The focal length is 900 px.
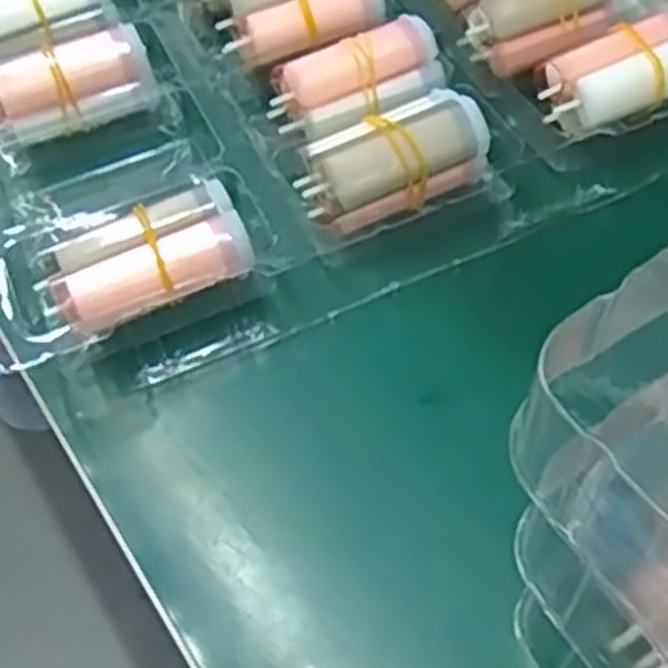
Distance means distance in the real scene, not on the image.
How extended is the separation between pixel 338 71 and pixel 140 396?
0.14 m

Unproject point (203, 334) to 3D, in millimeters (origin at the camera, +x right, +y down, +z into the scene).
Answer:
(-44, 0, 307)

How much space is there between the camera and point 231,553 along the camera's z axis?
0.27 m

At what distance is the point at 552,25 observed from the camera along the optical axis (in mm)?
359

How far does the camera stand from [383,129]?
12.36 inches

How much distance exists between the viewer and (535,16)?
35.9 cm

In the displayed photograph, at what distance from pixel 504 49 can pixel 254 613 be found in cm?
23.5

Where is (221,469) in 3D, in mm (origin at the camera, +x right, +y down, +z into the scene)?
(-34, 41, 286)

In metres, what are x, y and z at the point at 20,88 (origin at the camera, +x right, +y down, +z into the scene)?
(-0.118, -0.093, 0.343)

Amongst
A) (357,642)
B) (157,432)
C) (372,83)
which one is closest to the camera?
(357,642)

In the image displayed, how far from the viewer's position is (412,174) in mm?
313

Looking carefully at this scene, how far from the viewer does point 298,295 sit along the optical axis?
0.32 meters

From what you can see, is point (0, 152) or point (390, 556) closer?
point (390, 556)

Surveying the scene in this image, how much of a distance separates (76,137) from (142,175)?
3.1cm

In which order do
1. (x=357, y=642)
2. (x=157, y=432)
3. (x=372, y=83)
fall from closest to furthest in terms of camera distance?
(x=357, y=642), (x=157, y=432), (x=372, y=83)

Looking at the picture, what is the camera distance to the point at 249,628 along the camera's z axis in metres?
0.26

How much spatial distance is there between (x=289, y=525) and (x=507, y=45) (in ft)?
0.69

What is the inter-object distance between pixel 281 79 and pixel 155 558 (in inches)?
7.22

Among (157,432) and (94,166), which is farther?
(94,166)

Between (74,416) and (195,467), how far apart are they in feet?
0.14

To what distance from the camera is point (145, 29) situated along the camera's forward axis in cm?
37.4

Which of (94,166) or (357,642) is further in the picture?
(94,166)

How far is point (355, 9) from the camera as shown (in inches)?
14.59
